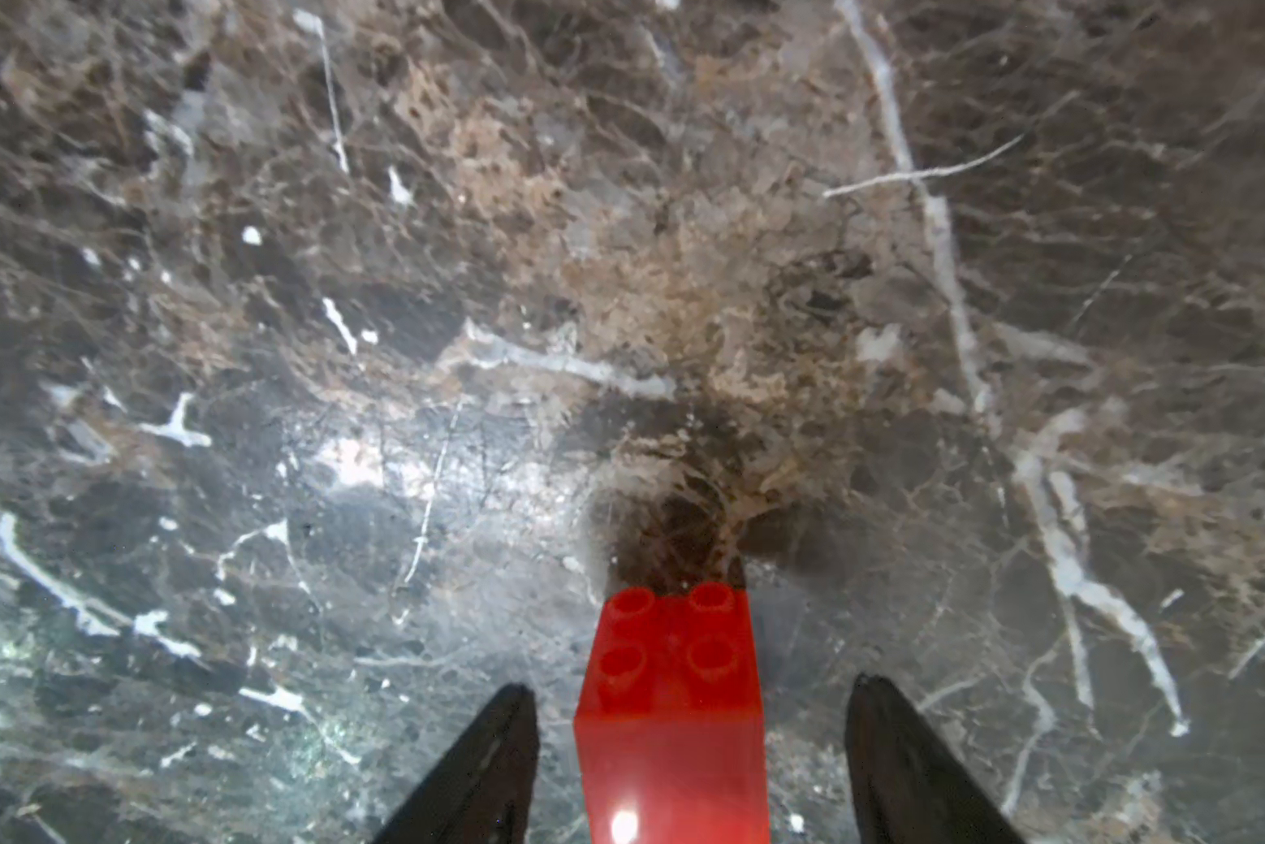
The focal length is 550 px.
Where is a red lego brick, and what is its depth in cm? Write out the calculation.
Location: (667, 721)
Endpoints: (576, 744), (763, 734)
Span in the image = √((763 - 576)² + (744 - 734)²) = 187 px
Physical span ≈ 3.1 cm
Distance = focal length × physical span / span in the image = 550 × 3.1 / 187 = 9.1 cm
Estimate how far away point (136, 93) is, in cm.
9.6
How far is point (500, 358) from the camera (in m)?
0.107
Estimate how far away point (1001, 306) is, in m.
0.105
